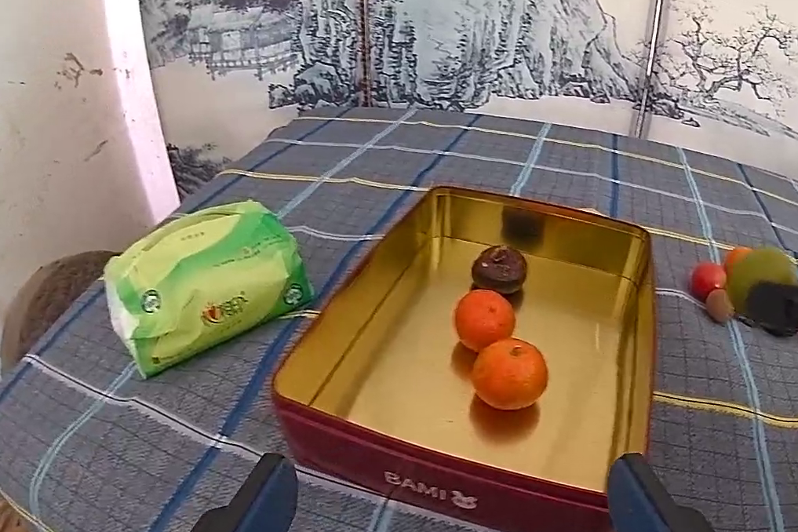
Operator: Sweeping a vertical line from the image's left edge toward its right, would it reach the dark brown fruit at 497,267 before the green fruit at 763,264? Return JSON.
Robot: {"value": "yes"}
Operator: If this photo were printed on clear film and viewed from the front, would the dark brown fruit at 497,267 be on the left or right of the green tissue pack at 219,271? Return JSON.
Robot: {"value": "right"}
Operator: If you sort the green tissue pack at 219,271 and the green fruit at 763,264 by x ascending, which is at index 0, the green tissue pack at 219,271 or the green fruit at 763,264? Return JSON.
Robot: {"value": "the green tissue pack"}
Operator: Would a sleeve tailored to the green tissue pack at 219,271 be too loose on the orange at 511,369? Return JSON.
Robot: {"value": "yes"}
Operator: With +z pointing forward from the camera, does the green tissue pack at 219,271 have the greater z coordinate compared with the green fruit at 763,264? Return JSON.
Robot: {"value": "yes"}
